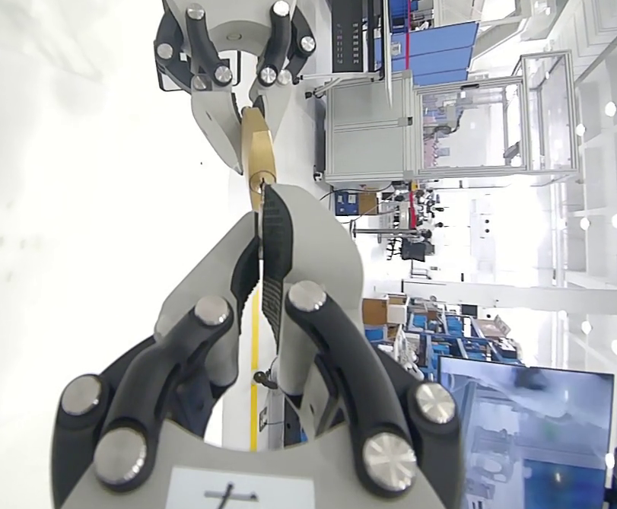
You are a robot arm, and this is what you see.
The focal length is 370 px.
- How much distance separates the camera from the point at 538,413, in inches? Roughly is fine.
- Around 81 in.
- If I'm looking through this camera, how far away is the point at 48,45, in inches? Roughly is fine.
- Depth: 10 in.
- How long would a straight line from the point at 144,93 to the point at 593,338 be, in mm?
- 8100 mm or so.
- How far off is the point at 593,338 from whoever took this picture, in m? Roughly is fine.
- Looks like 6.70 m.
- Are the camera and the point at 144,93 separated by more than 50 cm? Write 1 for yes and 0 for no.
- 0
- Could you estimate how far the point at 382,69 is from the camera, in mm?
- Roughly 2733 mm.
